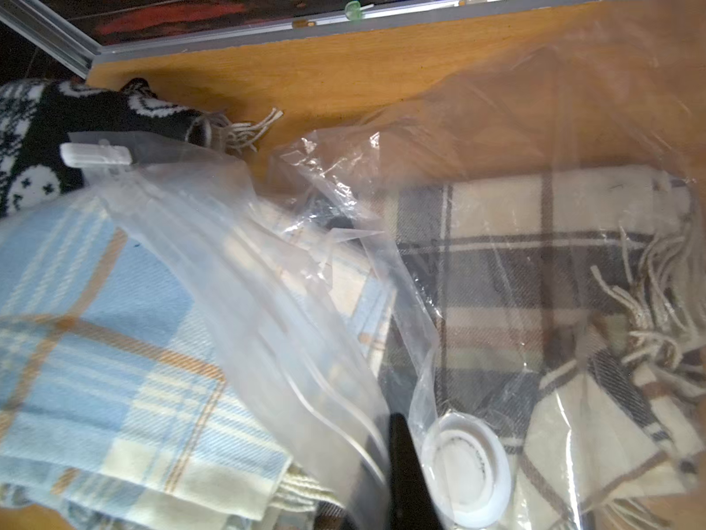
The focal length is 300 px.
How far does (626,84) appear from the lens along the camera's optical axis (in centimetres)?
25.0

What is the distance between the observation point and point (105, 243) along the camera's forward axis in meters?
0.19

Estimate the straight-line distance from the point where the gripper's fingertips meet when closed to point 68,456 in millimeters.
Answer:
178

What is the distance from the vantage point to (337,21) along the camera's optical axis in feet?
1.33

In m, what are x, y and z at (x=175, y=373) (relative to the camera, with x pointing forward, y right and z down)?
(0.176, -0.099, 0.057)

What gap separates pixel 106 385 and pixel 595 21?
19.18 inches

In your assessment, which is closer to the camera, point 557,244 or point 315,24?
point 557,244

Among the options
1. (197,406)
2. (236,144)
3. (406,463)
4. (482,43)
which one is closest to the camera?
(406,463)

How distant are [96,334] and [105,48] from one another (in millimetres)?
647

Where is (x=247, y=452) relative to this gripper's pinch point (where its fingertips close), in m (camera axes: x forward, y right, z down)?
(0.073, -0.065, 0.045)

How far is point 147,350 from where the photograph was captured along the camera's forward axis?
0.18 m

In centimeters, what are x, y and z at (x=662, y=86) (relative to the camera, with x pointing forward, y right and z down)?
(23.9, 27.3, -14.7)

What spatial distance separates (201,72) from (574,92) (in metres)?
0.50

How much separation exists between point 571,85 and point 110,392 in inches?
16.65

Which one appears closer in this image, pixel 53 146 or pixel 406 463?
pixel 406 463

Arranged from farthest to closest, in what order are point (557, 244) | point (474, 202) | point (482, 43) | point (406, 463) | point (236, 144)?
point (236, 144) > point (482, 43) > point (474, 202) > point (557, 244) > point (406, 463)

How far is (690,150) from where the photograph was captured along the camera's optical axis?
0.721ft

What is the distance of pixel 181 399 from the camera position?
17.2cm

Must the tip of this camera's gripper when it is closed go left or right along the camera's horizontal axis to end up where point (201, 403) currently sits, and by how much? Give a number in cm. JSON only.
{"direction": "left", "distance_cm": 9.1}

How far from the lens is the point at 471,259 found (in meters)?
0.23

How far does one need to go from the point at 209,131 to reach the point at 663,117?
43.8 cm

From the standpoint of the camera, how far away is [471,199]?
253 millimetres

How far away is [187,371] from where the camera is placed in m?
0.18

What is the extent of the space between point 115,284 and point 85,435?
0.08 metres

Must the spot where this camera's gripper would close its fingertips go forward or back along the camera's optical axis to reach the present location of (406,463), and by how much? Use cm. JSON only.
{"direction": "back", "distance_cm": 2.3}

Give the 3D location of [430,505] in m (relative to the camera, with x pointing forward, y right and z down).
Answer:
(0.062, 0.017, 0.047)

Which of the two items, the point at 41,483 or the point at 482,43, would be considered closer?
the point at 41,483
